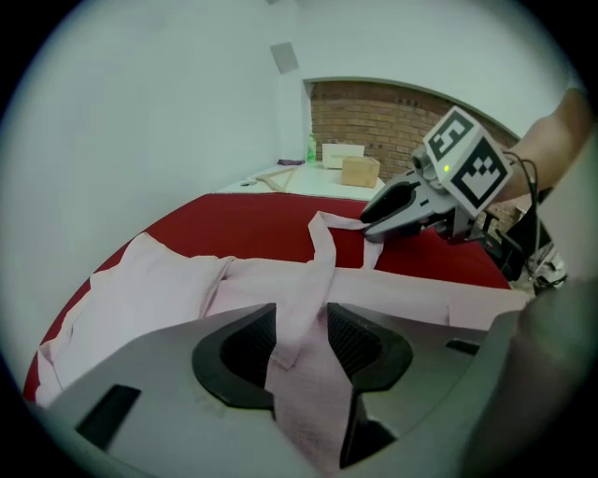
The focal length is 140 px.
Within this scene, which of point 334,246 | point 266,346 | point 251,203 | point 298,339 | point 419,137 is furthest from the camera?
point 419,137

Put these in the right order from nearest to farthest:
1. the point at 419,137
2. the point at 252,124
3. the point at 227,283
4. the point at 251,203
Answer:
the point at 227,283 → the point at 251,203 → the point at 252,124 → the point at 419,137

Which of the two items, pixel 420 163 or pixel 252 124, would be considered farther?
pixel 252 124

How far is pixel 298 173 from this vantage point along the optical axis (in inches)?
23.55

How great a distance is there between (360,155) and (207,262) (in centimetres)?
72.9

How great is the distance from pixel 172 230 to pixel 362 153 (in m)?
0.77

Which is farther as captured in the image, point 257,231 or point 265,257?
point 257,231

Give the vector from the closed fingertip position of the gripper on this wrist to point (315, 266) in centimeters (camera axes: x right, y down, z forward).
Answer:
(0.6, -2.2, 3.3)

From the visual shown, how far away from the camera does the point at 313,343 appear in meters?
0.10

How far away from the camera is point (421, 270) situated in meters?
0.14

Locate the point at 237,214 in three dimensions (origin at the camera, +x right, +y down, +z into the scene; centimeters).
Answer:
(-13.8, -4.6, 28.7)

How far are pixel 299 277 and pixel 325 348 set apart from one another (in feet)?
0.21

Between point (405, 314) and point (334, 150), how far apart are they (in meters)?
0.70

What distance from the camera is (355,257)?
168 mm

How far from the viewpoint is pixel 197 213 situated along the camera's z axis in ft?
1.01

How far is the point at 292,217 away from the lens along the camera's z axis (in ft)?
0.86

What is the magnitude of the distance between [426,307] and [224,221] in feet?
1.08

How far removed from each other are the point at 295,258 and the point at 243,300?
0.08 meters

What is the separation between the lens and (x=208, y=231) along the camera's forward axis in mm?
234

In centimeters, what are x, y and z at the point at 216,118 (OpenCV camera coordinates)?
(-33.0, -45.4, 39.9)

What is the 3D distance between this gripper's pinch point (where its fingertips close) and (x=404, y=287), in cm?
9.0

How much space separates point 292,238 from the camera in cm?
20.7

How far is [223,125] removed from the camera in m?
0.44

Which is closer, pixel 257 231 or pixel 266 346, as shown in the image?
pixel 266 346

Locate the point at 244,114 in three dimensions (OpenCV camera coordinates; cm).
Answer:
(-27.8, -58.6, 52.7)

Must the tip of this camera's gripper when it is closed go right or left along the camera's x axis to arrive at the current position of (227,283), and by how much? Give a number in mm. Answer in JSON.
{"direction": "left", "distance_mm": 82}

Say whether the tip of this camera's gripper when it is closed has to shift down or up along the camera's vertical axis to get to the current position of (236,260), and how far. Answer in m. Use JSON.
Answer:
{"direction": "up", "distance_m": 0.025}
